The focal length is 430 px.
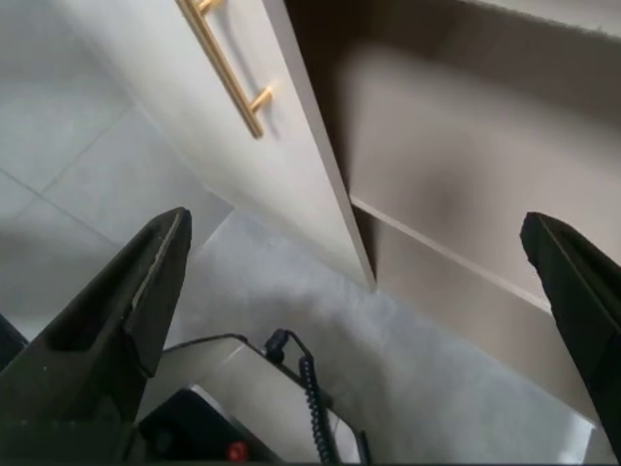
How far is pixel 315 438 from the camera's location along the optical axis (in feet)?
2.175

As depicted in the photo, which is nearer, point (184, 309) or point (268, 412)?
point (268, 412)

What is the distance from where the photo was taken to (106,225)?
31.47 inches

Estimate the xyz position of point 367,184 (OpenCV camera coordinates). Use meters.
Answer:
(0.071, -0.060, 0.537)

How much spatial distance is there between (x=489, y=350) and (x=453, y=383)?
0.098 meters

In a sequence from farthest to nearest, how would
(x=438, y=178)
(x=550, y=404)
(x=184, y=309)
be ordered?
(x=184, y=309) > (x=550, y=404) > (x=438, y=178)

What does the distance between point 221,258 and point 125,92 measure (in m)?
0.431

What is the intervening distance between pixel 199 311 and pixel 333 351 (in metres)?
0.316

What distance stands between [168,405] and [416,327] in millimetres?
448

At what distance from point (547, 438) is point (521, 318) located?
0.670 feet

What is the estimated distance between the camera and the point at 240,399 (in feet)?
2.281

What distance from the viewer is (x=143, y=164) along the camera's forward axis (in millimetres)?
783

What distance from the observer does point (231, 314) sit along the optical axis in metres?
0.935

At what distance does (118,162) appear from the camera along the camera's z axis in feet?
2.432

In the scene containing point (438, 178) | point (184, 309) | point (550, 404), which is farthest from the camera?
point (184, 309)

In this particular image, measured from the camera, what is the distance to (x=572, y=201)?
0.459 metres

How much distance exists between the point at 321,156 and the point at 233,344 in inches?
15.90

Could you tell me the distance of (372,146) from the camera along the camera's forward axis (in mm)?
545

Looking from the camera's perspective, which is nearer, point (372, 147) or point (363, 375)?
point (372, 147)

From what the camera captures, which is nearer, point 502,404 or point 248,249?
point 502,404

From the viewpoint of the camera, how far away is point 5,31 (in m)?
0.523

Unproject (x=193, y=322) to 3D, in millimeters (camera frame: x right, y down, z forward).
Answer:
(-252, 194, 951)

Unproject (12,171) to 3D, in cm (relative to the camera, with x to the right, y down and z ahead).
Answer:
(-41.9, -8.7, 62.3)
